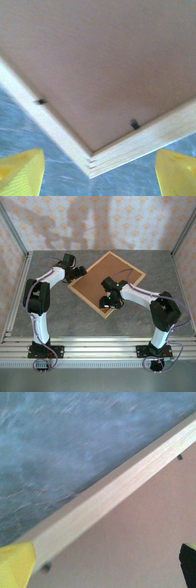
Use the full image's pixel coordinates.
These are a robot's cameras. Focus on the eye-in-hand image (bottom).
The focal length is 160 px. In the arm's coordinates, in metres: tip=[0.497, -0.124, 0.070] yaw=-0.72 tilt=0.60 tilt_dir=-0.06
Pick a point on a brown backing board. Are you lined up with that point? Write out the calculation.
Brown backing board: at (147, 536)
Going straight down, the gripper lands at: (77, 526)
Offset right in the picture ≈ 0.081 m
Offset up in the picture ≈ -0.025 m
Picture right, in the arm's axes = (cos(yaw), sin(yaw)) = (cos(-0.72), sin(-0.72)) = (0.752, -0.659)
Picture up, in the arm's axes = (-sin(yaw), cos(yaw)) = (0.659, 0.752)
Move = offset right · picture right + offset up · picture up = 0.081 · (0.752, -0.659) + (-0.025) · (0.659, 0.752) = (0.044, -0.072) m
New position = tip + move = (0.497, -0.124) + (0.044, -0.072) = (0.541, -0.196) m
Distance to move = √(0.044² + (-0.072)²) = 0.084 m
Lined up (within 0.02 m)? 0.084 ≥ 0.02, so no
